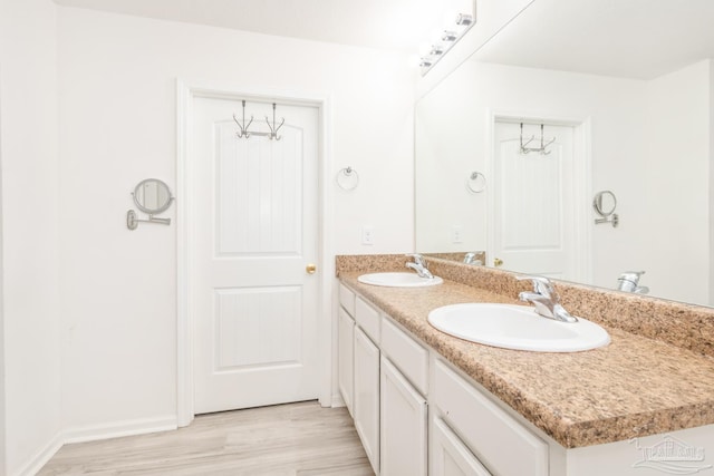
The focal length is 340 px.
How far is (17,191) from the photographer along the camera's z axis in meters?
1.53

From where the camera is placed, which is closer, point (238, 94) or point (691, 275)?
point (691, 275)

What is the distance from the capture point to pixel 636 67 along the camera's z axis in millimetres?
1001

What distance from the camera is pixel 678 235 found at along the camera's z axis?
2.95 feet

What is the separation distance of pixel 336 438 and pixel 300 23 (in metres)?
2.32

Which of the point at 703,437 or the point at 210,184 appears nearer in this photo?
the point at 703,437

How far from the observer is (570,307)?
3.66ft

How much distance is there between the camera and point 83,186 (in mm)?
1816

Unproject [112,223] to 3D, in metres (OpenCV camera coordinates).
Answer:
(-1.34, -0.08, 1.86)

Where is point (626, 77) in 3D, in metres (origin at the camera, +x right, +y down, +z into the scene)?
(0.81, -0.49, 1.03)

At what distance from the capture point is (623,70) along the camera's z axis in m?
1.03

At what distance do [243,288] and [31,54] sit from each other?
5.05ft

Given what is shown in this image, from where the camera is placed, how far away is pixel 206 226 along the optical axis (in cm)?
205

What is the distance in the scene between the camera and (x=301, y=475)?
1564 mm

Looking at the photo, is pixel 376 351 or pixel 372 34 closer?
pixel 376 351

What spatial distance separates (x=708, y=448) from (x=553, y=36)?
1302 millimetres

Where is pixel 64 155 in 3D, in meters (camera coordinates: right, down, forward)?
(-1.54, -0.44, 1.79)

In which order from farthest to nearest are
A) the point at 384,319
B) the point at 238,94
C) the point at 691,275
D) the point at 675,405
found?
the point at 238,94 > the point at 384,319 > the point at 691,275 > the point at 675,405

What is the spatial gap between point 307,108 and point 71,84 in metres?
1.26

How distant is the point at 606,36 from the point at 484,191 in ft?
2.36

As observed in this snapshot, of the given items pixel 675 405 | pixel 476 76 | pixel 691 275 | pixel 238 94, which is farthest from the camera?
pixel 238 94

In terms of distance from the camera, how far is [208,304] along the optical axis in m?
2.07

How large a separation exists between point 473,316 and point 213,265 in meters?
1.56
